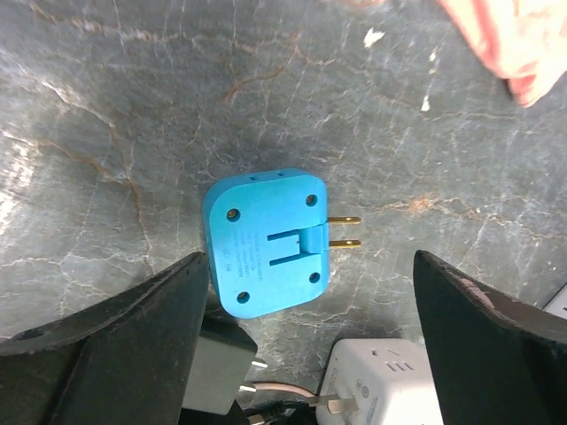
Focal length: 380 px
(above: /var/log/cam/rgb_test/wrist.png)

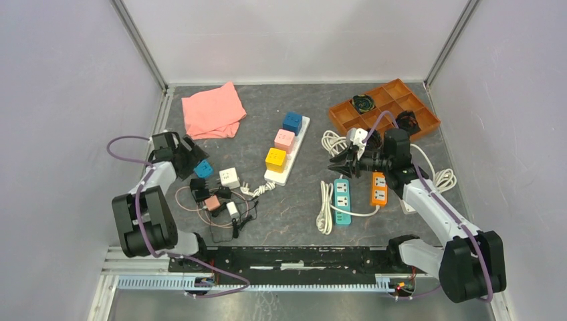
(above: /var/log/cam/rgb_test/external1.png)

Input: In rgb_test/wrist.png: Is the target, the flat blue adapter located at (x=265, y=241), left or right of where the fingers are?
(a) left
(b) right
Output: (a)
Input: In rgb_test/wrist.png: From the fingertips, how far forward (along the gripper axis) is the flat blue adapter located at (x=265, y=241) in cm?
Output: 1.7 cm
